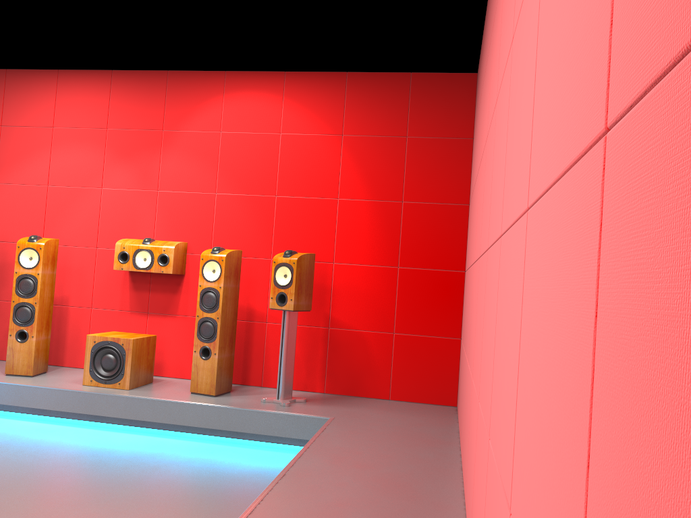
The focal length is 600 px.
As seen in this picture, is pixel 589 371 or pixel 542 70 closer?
pixel 589 371

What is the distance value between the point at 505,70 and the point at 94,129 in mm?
4217

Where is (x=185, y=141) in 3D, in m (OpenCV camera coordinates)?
(-1.30, -0.95, 4.87)

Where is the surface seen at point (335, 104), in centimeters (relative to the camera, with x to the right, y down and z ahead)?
(-8, -120, 467)

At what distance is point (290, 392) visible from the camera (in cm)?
419

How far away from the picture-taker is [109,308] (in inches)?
193

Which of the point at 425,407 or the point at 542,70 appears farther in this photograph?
the point at 425,407

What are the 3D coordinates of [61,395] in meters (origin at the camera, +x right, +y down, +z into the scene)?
(-1.93, 0.93, 4.08)

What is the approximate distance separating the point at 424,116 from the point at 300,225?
1266 mm

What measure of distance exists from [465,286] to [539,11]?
3.37 m

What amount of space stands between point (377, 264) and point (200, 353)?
146 cm

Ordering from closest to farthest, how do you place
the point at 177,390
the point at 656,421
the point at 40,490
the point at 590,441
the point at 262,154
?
the point at 656,421, the point at 590,441, the point at 40,490, the point at 177,390, the point at 262,154

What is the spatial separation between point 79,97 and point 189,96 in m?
0.99

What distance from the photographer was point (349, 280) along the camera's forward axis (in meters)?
4.59

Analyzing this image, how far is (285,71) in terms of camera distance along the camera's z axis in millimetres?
4768

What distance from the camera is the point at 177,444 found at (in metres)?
3.84

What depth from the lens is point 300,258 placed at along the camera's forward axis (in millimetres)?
4101

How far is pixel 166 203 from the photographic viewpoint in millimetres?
4871

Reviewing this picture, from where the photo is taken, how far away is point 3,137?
16.9 ft

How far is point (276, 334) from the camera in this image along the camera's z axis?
4.66 metres

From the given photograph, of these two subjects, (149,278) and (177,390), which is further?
(149,278)

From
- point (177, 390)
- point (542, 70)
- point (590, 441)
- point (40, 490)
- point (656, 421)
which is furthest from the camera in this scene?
point (177, 390)

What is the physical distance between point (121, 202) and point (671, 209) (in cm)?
505
